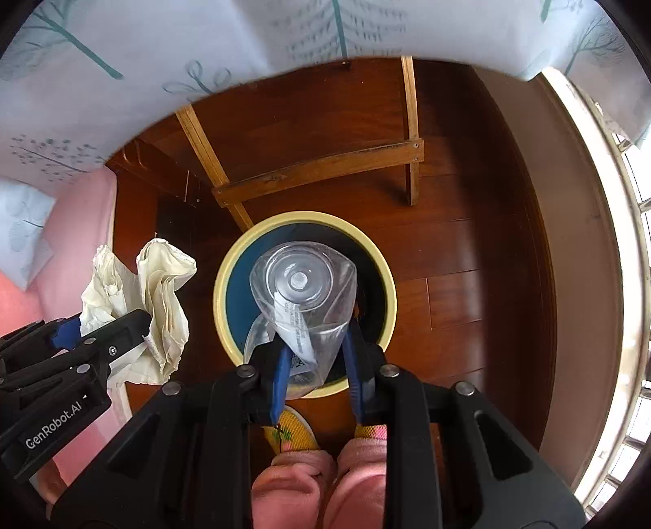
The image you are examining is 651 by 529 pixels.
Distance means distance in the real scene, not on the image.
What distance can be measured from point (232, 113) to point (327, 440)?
0.980m

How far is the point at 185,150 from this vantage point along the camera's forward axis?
0.698m

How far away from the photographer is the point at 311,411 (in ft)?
1.669

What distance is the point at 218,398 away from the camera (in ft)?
0.203

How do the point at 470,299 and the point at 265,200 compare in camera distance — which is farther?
the point at 265,200

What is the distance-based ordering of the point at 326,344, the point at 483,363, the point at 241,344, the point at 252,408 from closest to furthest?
1. the point at 252,408
2. the point at 326,344
3. the point at 241,344
4. the point at 483,363

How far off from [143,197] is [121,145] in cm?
40.1

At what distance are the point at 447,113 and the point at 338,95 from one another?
0.325 metres

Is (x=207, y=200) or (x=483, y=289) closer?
(x=483, y=289)

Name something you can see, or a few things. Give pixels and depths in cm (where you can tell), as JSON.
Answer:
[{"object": "clear plastic bottle", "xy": [304, 285]}, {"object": "white label", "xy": [295, 325], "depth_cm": 10.7}, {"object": "bin", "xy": [387, 285], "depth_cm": 29.4}]

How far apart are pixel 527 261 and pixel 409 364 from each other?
0.400m

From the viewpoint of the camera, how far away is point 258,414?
0.065 meters

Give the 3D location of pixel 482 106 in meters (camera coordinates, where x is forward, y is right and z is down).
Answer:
(0.535, 0.491, -0.446)

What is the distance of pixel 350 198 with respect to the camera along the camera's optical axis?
581 mm

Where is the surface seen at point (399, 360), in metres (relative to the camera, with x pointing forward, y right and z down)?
(0.508, 0.182, 0.235)

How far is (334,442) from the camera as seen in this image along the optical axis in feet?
1.581

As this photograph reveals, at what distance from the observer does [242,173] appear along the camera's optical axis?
0.637m

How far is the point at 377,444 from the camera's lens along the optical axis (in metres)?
0.392
